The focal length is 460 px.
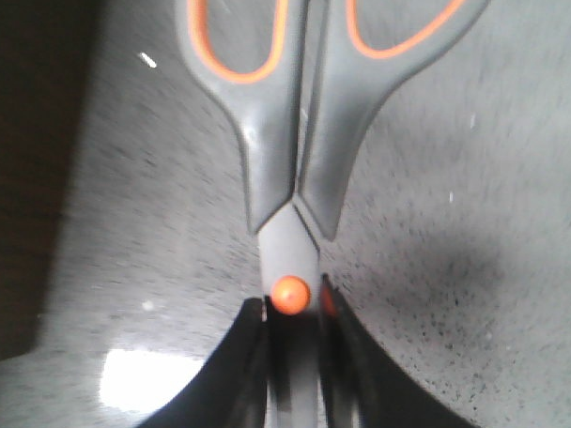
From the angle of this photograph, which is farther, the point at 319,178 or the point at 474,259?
the point at 474,259

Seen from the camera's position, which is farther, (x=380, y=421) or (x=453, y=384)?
(x=453, y=384)

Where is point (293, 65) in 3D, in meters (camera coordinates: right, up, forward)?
(0.002, 0.036, 0.112)

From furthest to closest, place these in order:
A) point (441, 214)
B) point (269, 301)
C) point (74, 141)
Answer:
point (441, 214) > point (74, 141) > point (269, 301)

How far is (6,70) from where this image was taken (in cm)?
19.9

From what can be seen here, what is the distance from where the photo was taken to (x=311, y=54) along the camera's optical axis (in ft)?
0.838

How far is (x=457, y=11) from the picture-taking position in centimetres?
11.4

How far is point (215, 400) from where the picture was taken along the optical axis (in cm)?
7.2

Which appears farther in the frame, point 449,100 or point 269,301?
point 449,100

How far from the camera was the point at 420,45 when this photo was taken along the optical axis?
0.381 feet

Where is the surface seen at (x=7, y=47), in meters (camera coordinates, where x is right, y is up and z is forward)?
(-0.118, 0.071, 0.197)

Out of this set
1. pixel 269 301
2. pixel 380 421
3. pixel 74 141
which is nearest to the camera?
pixel 380 421

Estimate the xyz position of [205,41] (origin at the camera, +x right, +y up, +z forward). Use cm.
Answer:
(-2.0, 4.2, 11.3)

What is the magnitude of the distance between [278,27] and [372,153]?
0.195 m

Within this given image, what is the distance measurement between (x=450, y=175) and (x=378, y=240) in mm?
64

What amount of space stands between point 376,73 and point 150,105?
0.216m

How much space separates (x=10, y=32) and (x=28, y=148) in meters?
0.054

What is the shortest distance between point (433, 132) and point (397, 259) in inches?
3.40

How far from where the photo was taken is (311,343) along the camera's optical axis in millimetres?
117

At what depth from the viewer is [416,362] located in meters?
0.280

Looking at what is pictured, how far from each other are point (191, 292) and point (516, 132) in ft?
0.761

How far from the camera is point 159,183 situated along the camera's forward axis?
0.959 feet

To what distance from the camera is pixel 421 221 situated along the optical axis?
0.293 meters
